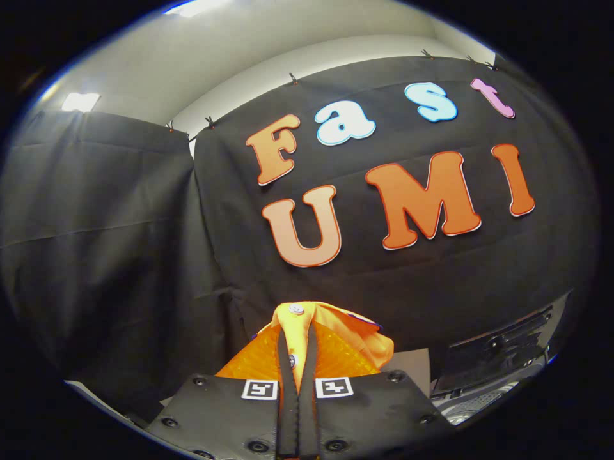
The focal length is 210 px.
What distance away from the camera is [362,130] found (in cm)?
72.7

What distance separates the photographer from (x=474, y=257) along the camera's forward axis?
0.550 m

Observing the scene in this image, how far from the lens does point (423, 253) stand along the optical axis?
24.88 inches

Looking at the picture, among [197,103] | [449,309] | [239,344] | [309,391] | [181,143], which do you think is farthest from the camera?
[197,103]

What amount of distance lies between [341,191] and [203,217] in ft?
2.200

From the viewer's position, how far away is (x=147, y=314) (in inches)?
21.62

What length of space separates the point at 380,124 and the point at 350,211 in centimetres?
42.4

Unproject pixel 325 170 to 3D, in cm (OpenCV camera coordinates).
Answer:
(7.5, -26.8, 78.6)

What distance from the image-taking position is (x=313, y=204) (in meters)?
0.801

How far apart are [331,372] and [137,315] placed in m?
0.808

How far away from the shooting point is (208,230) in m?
0.936

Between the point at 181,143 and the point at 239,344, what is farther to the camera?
the point at 181,143

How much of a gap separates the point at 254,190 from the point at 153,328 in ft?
2.686

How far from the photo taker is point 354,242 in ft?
2.416

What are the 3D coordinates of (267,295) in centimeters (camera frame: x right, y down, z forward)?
(-18.7, 35.9, 94.5)

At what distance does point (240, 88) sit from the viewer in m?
1.139

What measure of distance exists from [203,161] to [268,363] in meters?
1.193

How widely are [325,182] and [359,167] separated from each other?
0.148 meters

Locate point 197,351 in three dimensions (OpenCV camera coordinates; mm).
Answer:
(-457, 585, 649)

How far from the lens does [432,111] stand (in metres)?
0.596

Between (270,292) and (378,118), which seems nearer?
(378,118)

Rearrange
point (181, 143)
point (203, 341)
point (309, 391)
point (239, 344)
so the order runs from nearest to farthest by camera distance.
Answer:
point (309, 391)
point (203, 341)
point (239, 344)
point (181, 143)

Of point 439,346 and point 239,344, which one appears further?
point 239,344
